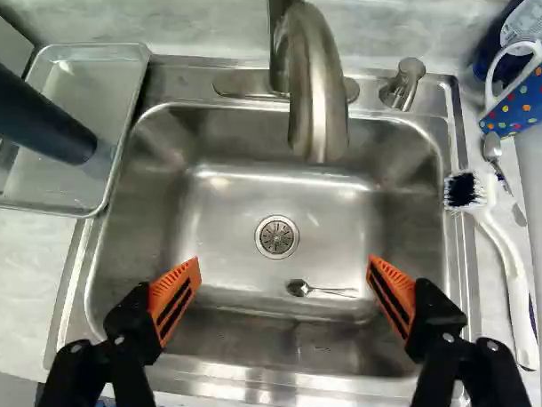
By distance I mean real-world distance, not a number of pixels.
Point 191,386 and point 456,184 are 18.6 in apart.
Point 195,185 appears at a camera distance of 22.1 in.
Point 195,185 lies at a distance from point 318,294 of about 16.1 in.
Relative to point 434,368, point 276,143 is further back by 15.4 in.
